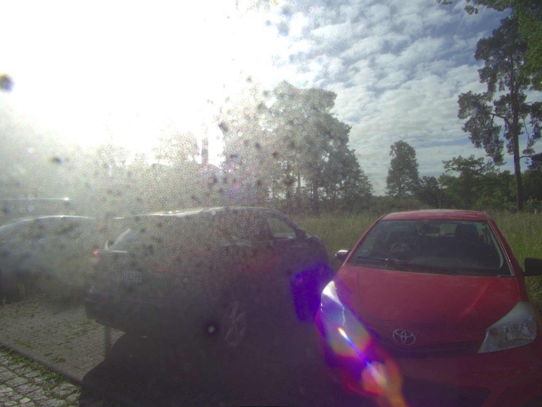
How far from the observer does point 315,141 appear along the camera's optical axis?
163 ft

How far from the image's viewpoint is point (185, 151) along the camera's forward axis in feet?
219

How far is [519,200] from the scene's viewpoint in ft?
117

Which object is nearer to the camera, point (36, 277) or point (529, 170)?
point (36, 277)

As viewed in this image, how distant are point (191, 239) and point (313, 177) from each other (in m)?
54.7

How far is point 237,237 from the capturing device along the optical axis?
3973mm

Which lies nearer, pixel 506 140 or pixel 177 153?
pixel 506 140

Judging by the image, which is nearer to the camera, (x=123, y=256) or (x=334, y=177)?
(x=123, y=256)

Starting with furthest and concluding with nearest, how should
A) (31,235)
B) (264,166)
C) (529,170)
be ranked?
1. (264,166)
2. (529,170)
3. (31,235)

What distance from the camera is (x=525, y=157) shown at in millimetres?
35768

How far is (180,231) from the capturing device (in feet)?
13.1

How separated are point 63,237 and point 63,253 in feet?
1.27

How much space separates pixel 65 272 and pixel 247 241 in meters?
4.52

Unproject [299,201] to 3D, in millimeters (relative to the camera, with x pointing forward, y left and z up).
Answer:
(55671, -4640, 255)

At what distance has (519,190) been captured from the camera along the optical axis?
35.7m

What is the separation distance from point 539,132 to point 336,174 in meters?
22.4

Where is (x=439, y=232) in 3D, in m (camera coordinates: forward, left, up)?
(3.52, -1.76, -0.29)

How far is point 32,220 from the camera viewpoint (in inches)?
305

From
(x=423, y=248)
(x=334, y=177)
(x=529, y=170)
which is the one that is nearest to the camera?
(x=423, y=248)

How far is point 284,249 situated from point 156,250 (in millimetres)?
1882

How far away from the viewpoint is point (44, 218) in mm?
7970

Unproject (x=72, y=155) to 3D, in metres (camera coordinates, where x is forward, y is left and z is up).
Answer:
(65.83, 39.96, 9.34)

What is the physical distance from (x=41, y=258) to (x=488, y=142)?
148 ft
